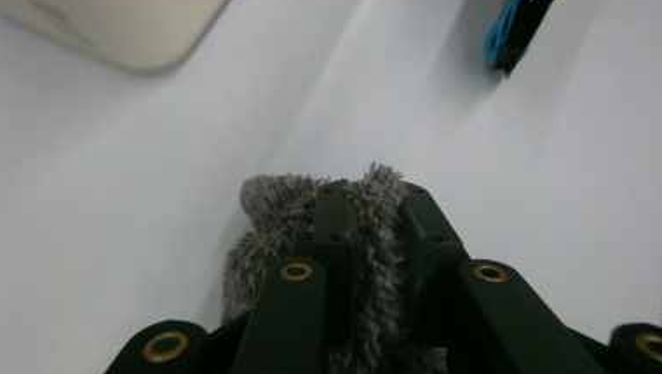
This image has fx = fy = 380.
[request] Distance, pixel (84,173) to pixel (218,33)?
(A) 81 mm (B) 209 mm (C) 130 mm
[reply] (C)
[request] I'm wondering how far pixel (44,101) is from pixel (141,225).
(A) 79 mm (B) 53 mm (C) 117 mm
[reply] (C)
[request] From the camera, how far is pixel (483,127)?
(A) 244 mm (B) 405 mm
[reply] (A)
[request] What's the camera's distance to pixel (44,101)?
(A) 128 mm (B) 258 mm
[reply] (B)
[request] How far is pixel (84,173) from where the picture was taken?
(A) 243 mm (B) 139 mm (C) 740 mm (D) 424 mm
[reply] (A)
